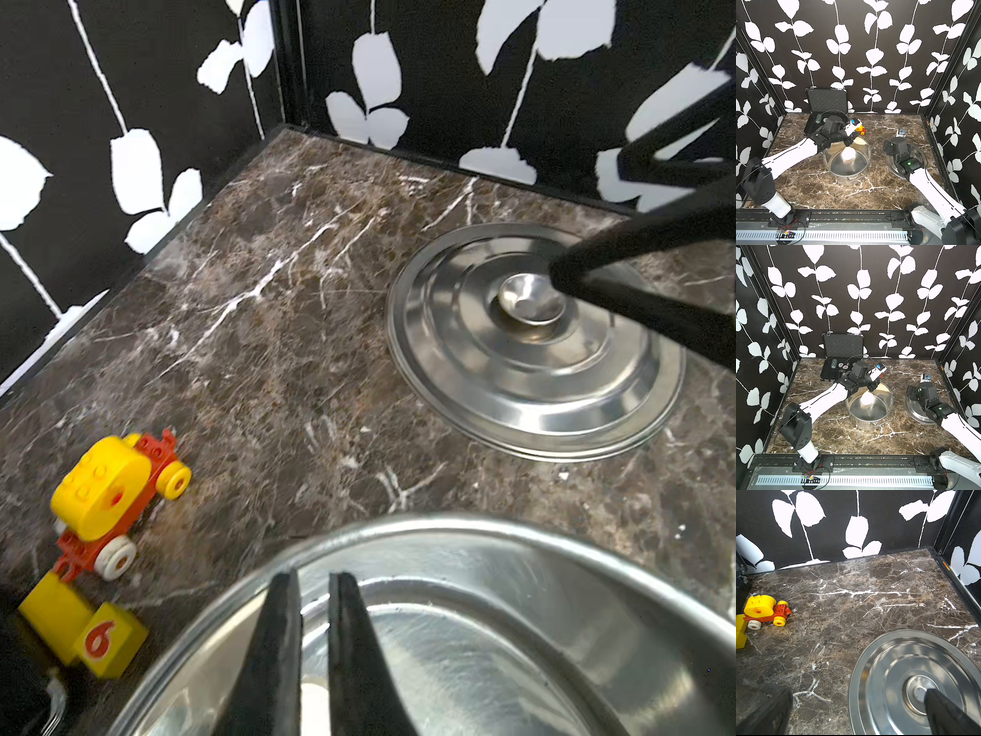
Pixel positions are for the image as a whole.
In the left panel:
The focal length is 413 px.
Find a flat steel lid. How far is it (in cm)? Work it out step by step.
Location: (501, 383)
Edge pixels: (430, 241), (623, 451)
Size in the image = √((623 - 430)² + (451 - 241)²) = 285 px
Physical size ≈ 26.2 cm
Depth = focal length · physical size / size in the image = 413 · 26.2 / 285 = 38.0 cm
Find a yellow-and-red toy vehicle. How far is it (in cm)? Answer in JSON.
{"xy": [112, 497], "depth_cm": 29.0}
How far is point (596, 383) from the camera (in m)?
0.35
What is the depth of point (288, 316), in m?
0.43
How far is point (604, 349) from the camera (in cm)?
36.4
